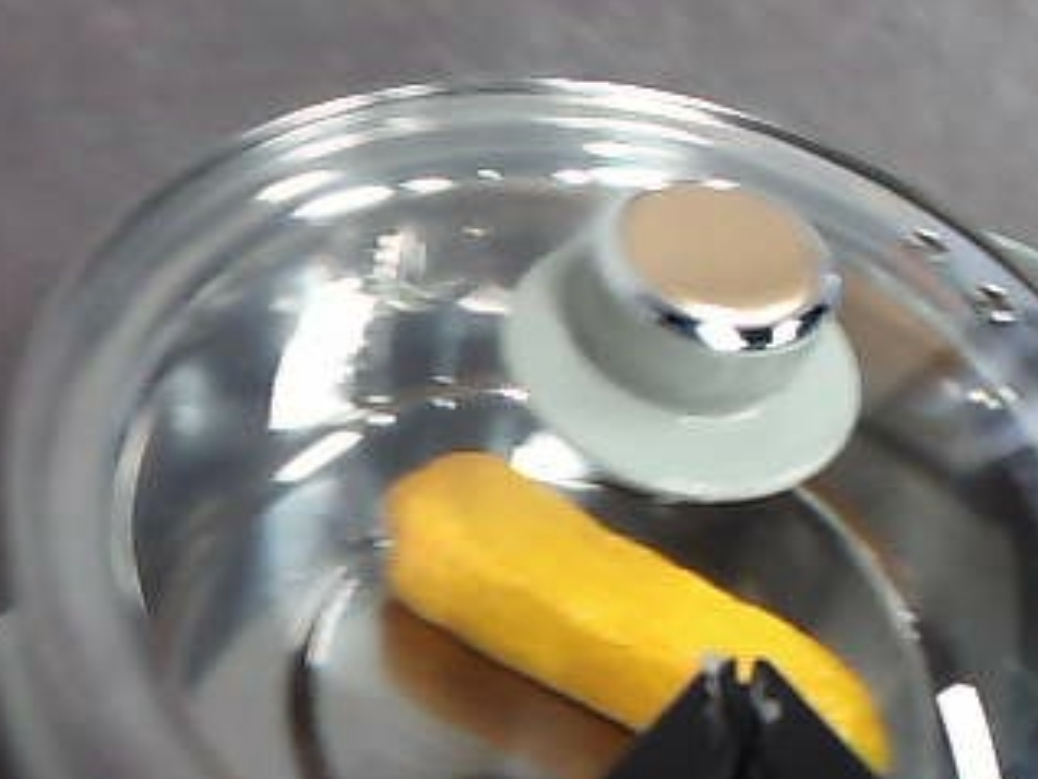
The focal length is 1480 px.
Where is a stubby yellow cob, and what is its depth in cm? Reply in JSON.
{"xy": [505, 564], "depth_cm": 34.4}
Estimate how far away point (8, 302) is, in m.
0.47
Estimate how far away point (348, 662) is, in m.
0.34
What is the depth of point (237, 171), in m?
0.33
